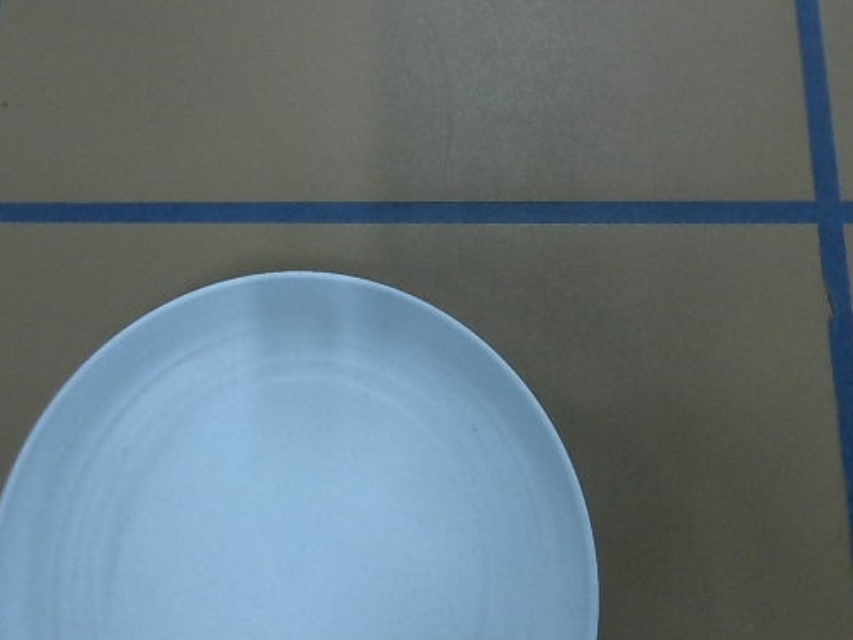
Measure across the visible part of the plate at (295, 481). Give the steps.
True size ≈ 22.7 cm
Edges: (9, 478), (576, 478)
Size in the image = 576 - 9 = 567 px
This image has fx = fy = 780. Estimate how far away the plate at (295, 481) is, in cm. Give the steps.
Depth = focal length * true size / size in the image = 780 * 22.7 / 567 = 31.2 cm
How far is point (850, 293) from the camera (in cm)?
32.5
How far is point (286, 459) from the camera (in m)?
0.327
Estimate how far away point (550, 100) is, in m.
0.363
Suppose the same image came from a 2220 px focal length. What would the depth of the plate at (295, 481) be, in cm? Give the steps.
Depth = focal length * true size / size in the image = 2220 * 22.7 / 567 = 88.9 cm
